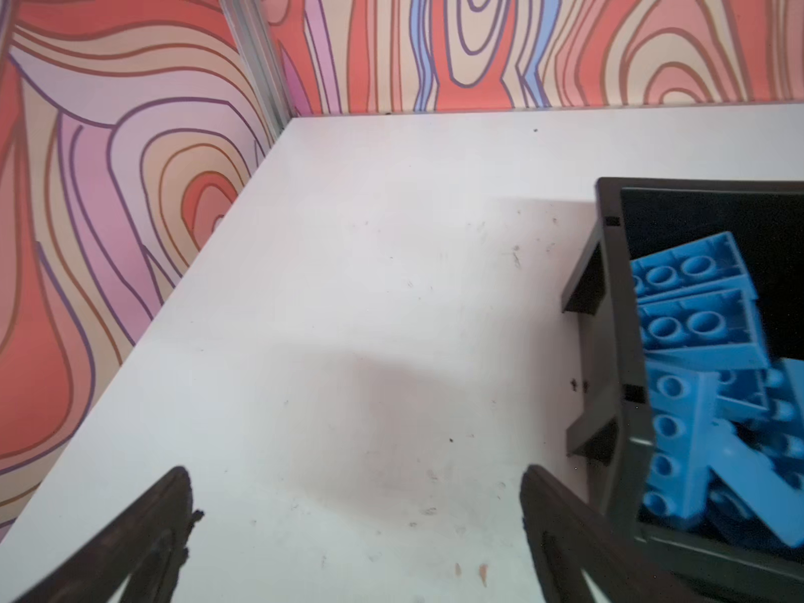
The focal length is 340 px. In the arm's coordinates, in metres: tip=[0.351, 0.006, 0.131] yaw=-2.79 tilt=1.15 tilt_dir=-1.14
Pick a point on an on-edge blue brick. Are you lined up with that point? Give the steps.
On-edge blue brick: pixel (682, 390)
Spot straight below the gripper: (389, 540)
Error right in the picture ~ 0.136 m
Error up in the picture ~ 0.043 m
Picture right, in the arm's axes = (cos(yaw), sin(yaw)) = (cos(-2.79), sin(-2.79)) = (-0.939, -0.344)
Picture up, in the arm's axes = (-sin(yaw), cos(yaw)) = (0.344, -0.939)
Move = error right * picture right + error up * picture up = 0.136 * (-0.939, -0.344) + 0.043 * (0.344, -0.939) = (-0.113, -0.087) m
Goal = tip + move = (0.351, 0.006) + (-0.113, -0.087) = (0.238, -0.081) m
Length of the move = sqrt((-0.113)**2 + (-0.087)**2) = 0.143 m
Lined up (within 0.02 m)? 0.143 >= 0.02, so no
